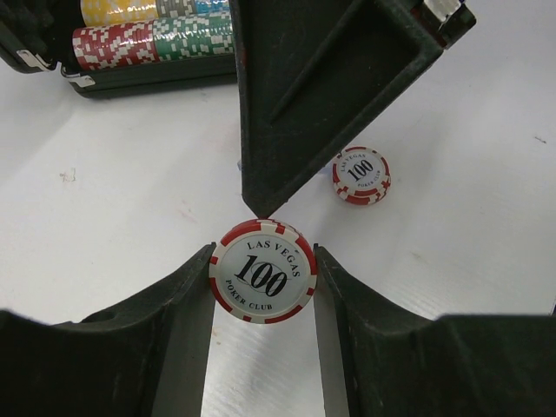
What distance separates the white counter seen at x=105, y=217 from the camera? Roughly is fine.
=> Looks like 0.26 meters.
What distance separates pixel x=5, y=165 from the camera? Roughly is fine.
=> Looks like 0.29 meters.
What distance separates pixel x=265, y=70 from the camera? Roughly is fine.
=> Looks like 0.11 meters.
What distance separates pixel x=437, y=69 from the camera? Roughly is fine.
=> Looks like 0.30 meters.
What distance separates pixel x=154, y=175 from the camera? Roughly is fine.
=> Looks like 0.27 meters.
What distance separates pixel x=225, y=268 from the camera? Roughly is fine.
=> Looks like 0.12 meters.
